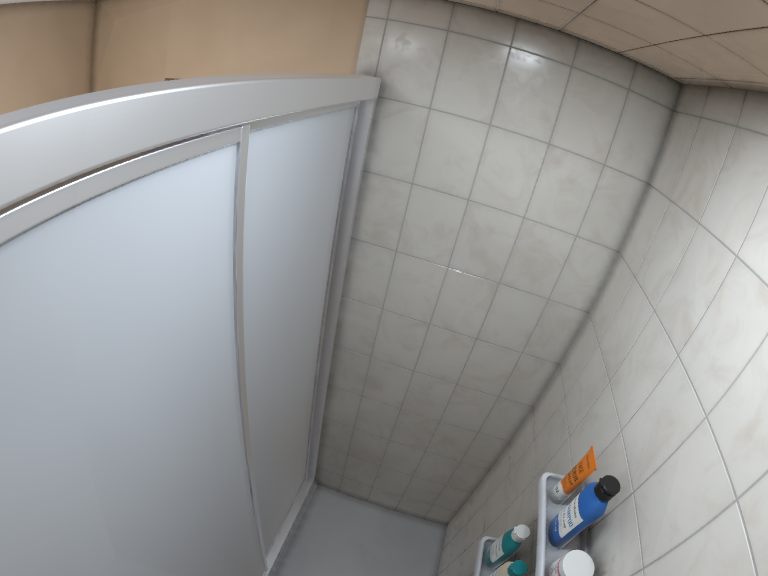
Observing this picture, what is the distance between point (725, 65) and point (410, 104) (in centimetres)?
71.0

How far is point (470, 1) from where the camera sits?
27.98 inches

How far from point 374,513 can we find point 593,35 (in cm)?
207.4

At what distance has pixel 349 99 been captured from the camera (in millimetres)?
736

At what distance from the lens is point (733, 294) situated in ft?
1.449

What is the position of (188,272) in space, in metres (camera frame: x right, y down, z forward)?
(-0.237, -0.019, 0.441)

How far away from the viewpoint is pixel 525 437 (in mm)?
1223

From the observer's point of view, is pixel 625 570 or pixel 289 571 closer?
pixel 625 570

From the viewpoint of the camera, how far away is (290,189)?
71.8cm

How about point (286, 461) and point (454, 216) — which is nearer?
point (454, 216)

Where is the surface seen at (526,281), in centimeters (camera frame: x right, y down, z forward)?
(39.5, -1.8, 105.2)

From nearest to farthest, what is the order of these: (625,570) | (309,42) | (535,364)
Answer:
(625,570) < (309,42) < (535,364)

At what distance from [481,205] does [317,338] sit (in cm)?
65.9

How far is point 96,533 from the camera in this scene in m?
0.329

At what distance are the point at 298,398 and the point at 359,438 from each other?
0.454m

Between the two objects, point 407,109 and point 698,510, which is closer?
point 698,510

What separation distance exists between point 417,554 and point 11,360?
1917 millimetres

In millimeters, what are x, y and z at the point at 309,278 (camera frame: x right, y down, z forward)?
(-190, -24, 1001)

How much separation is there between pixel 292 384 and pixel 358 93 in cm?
81.3

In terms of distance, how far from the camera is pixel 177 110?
310 mm

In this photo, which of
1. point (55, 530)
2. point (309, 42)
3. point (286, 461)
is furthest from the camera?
point (286, 461)

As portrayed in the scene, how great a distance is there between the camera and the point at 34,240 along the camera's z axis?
0.214 metres

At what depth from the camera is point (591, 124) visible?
2.653 ft
